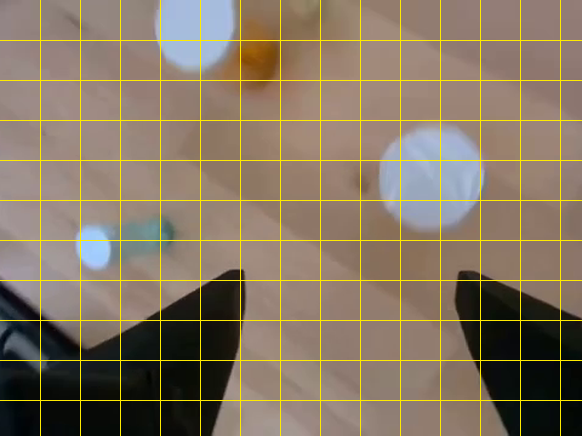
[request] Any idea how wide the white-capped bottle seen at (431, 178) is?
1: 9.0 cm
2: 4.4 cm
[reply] 2
